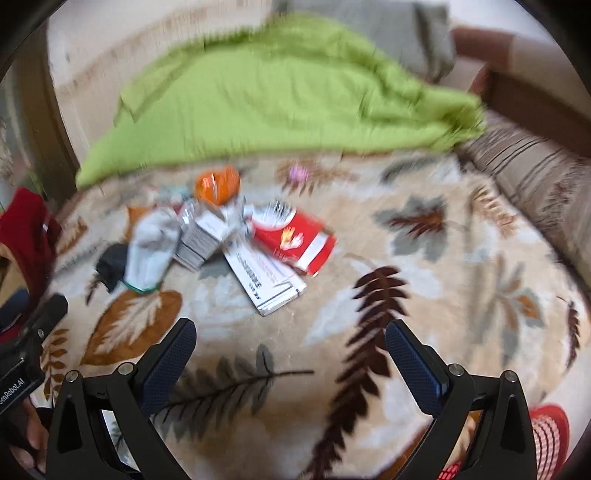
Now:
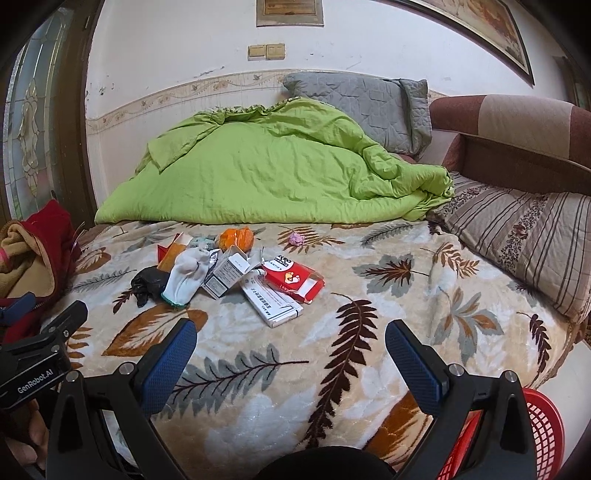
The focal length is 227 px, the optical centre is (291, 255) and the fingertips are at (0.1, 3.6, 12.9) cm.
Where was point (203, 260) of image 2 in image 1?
[169, 226]
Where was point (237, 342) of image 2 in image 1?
[219, 341]
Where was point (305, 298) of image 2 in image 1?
[308, 270]
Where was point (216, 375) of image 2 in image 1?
[195, 391]
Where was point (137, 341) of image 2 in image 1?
[109, 343]
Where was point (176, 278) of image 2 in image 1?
[137, 255]
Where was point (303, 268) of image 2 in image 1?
[305, 222]
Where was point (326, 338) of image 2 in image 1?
[338, 333]
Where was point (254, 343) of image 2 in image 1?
[240, 343]
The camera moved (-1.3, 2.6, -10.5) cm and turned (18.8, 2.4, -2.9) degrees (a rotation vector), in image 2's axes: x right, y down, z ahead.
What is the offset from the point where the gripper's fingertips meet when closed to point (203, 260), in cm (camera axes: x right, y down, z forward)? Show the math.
In image 1: (169, 226)
Lens distortion: too large to triangulate
Depth: about 32.5 cm
Right of the camera: about -13.3 cm
Down from the camera: about 0.9 cm
From the fingertips = (right, down, depth) - fingertips = (-13.3, 0.9, 32.5) - (0.1, 3.6, 12.9) = (-13.4, -2.7, 19.6) cm
Between the fingers? no
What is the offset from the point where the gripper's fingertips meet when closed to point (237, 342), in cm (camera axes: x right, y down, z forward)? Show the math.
In image 1: (219, 341)
Lens distortion: small
Without the rotation = (219, 341) rotated by (-18.8, -2.4, 2.9) degrees = (184, 440)
Shift in y = 440 - 342 = 98 px
Pixels from centre = 440 - 255 = 185 px
Depth = (focal length * move down - pixels from centre * move ahead) / shift = (227 * 2.6 - 185 * (-10.5)) / 98 = (590.2 - (-1942.5)) / 98 = 2532.7 / 98 = 25.8 cm
Right of the camera: about -6.6 cm
Down from the camera: about 10.7 cm
From the fingertips = (right, down, depth) - fingertips = (-6.6, 10.7, 25.8) - (0.1, 3.6, 12.9) = (-6.7, 7.1, 12.9) cm
Between the fingers? no
